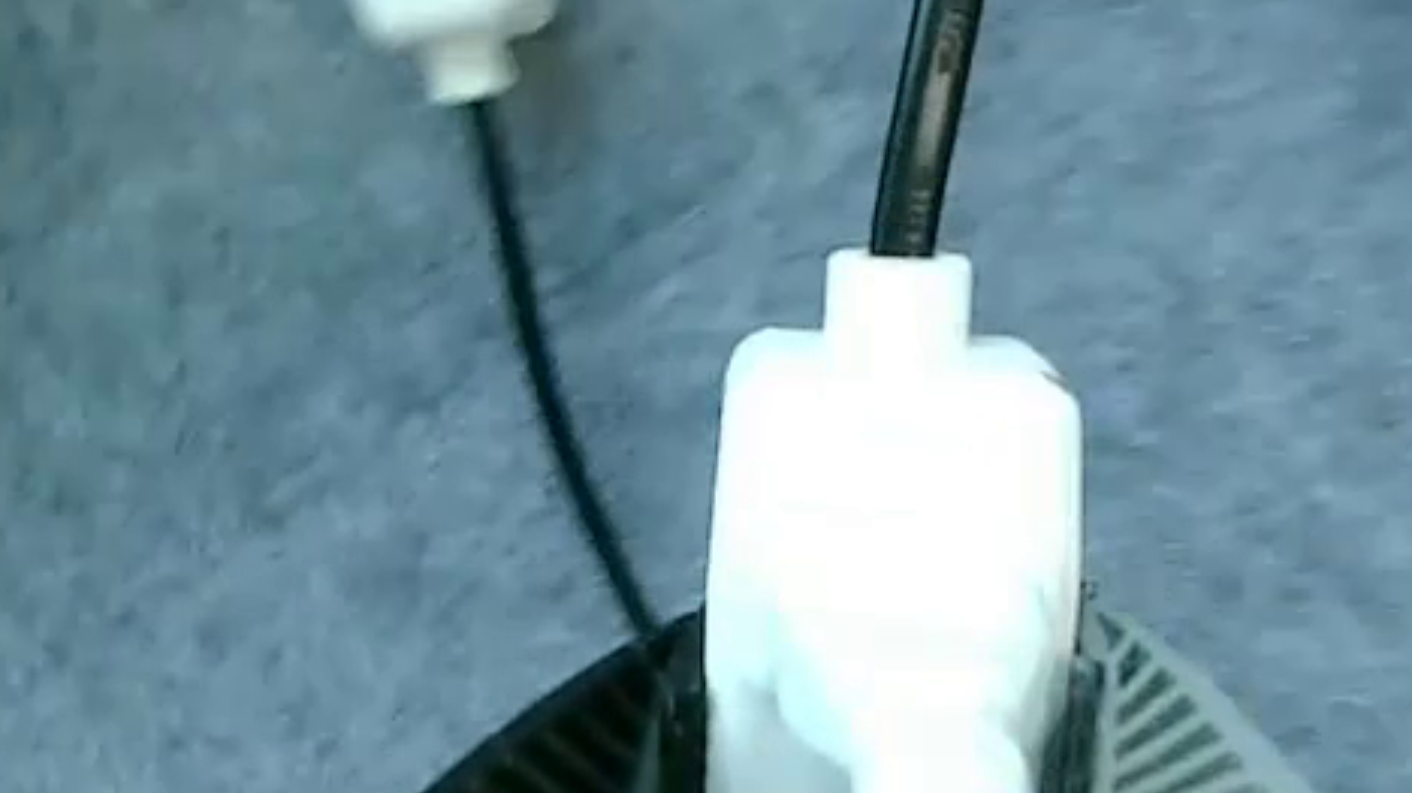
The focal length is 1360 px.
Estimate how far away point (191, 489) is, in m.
0.228
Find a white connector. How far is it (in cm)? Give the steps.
Pixel: (897, 496)
Opposite edges: (706, 594), (1077, 618)
Span in pixels = √((1077 − 706)² + (618 − 594)²) = 372 px
Real span ≈ 3.3 cm
Depth = focal length × real span ÷ span in pixels = 1360 × 3.3 ÷ 372 = 12.1 cm
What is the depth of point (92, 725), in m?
0.246
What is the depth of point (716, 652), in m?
0.123
